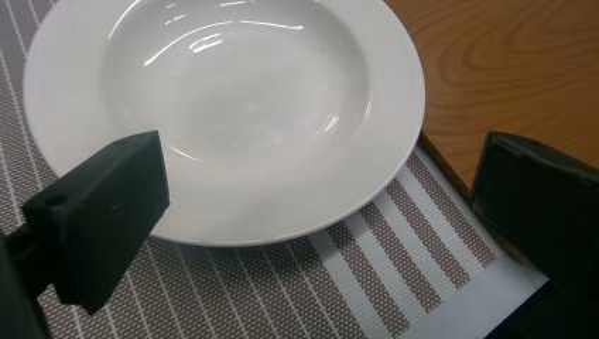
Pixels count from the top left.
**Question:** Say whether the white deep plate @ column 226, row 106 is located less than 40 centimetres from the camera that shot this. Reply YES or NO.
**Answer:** YES.

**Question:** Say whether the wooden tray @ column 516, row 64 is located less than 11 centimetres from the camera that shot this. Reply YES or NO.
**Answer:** NO.

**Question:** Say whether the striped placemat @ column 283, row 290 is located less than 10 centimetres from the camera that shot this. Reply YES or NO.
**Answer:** NO.

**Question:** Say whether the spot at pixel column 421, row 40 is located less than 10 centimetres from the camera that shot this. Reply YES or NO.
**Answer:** NO.

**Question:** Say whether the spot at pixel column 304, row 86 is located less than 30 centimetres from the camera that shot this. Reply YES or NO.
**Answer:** YES.

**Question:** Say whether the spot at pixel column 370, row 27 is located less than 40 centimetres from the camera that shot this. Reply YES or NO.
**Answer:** YES.

